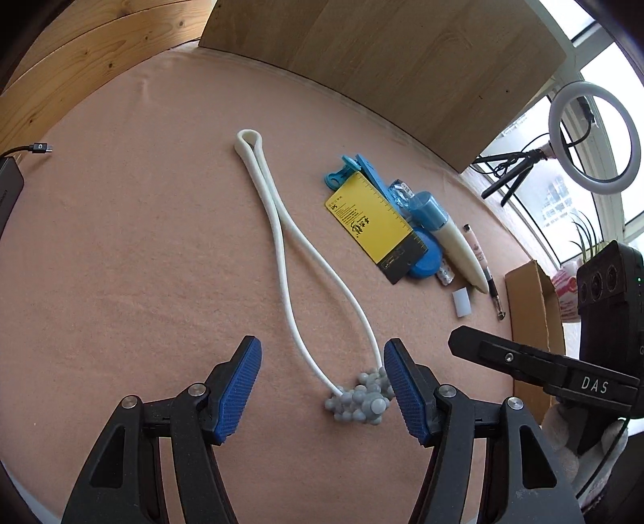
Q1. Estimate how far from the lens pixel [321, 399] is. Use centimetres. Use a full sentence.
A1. From the lens, pixel [321, 399] is about 14.4 cm away.

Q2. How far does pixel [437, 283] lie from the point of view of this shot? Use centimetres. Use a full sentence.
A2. The distance between the lens and pixel [437, 283] is 23.8 cm.

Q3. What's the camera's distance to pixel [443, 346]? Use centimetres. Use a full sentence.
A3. In camera coordinates, pixel [443, 346] has a depth of 21.0 cm.

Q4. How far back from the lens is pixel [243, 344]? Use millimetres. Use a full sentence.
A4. Measured from the camera, pixel [243, 344] is 108 mm away.

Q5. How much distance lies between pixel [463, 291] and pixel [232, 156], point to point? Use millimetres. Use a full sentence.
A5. The distance from pixel [463, 291] to pixel [232, 156] is 262 mm.

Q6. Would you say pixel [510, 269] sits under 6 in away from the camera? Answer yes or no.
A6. No.

